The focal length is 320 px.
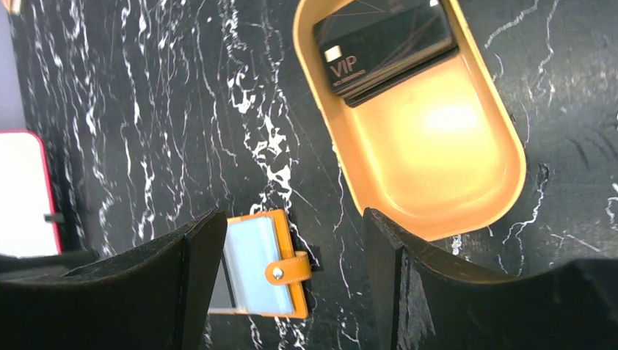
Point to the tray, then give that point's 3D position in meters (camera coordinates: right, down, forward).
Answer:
[467,183], at (0.106, 0.005, 0.213)

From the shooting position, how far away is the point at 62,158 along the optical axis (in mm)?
551

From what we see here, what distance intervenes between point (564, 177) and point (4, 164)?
71.6 cm

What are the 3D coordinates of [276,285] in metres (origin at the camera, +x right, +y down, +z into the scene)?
(-0.029, 0.097, 0.278)

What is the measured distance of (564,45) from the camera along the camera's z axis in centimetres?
18.5

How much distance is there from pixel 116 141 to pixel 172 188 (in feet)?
0.45

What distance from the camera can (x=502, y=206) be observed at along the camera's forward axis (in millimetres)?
175

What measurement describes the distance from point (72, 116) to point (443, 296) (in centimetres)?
62.4

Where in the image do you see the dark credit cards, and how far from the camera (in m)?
[385,44], 0.211 m

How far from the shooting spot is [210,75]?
0.34 metres

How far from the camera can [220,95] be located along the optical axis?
334 millimetres

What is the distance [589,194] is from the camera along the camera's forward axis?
185 mm

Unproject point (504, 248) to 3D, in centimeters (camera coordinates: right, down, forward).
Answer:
(13.1, 4.9, 21.0)

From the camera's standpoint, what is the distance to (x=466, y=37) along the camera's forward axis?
17.5 cm

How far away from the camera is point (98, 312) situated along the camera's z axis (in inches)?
2.28

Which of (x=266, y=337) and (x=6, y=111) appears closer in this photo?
(x=266, y=337)

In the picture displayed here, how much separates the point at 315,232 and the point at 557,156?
186 mm

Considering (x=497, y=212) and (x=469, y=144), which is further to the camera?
(x=469, y=144)

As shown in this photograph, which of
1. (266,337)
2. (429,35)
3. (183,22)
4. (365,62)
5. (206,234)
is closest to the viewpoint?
(206,234)
